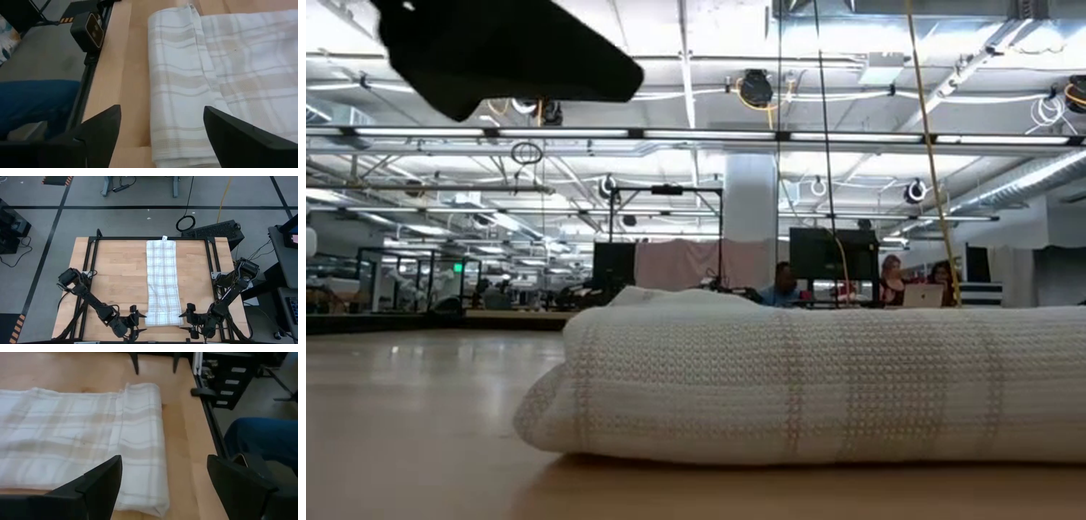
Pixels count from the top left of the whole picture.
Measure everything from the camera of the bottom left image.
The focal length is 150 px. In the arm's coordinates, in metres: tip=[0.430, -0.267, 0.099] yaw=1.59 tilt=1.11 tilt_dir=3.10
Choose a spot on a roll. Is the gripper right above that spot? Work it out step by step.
Roll: at (140, 440)
Spot straight below the gripper: (153, 499)
Gap right in the picture: about -0.017 m
Gap up in the picture: about 0.082 m
Picture right, in the arm's axes = (cos(yaw), sin(yaw)) = (cos(1.59), sin(1.59)) = (-0.019, 1.000)
Picture up, in the arm's axes = (-sin(yaw), cos(yaw)) = (-1.000, -0.019)
Move = gap right * picture right + gap up * picture up = -0.017 * (-0.019, 1.000) + 0.082 * (-1.000, -0.019) = (-0.082, -0.019) m
Goal = tip + move = (0.430, -0.267) + (-0.082, -0.019) = (0.348, -0.286) m
Length of the move = sqrt((-0.082)^2 + (-0.019)^2) = 0.084 m
Lined up (within 0.02 m)? 0.084 >= 0.02, so no
